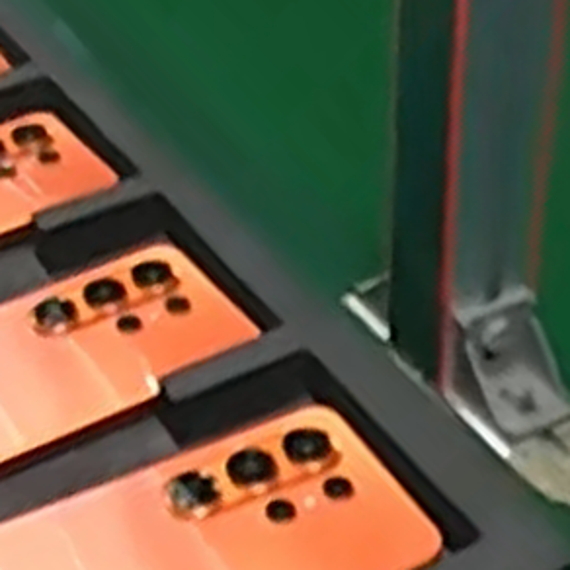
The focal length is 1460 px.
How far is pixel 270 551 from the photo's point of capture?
17.10 inches

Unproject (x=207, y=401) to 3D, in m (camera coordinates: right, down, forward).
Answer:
(-0.025, 0.038, 0.478)

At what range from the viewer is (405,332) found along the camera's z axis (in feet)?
2.043

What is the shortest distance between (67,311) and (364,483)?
13.6 cm

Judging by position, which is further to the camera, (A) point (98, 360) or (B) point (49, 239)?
(B) point (49, 239)

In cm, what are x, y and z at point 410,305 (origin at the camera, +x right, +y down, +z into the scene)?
(5.2, 0.9, 61.7)

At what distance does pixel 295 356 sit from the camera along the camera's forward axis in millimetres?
487

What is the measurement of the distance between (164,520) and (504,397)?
0.197 m

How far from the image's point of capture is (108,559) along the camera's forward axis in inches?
17.00

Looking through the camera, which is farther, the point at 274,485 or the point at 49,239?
the point at 49,239

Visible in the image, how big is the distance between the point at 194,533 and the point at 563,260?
1206mm

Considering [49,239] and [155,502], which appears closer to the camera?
[155,502]

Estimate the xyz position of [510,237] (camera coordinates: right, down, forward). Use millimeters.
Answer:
(88, -18, 585)

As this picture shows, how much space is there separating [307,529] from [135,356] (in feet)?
0.358

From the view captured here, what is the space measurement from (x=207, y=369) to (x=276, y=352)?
0.94 inches

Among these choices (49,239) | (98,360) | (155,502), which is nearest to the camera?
(155,502)

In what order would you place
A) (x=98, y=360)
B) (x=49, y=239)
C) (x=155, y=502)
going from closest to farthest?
1. (x=155, y=502)
2. (x=98, y=360)
3. (x=49, y=239)

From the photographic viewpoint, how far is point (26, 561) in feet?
1.423

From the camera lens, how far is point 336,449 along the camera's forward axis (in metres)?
0.463

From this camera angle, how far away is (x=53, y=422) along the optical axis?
0.500 metres

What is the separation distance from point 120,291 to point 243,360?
7.2 cm

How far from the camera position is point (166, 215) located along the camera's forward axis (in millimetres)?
570

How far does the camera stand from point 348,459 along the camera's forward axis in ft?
1.512
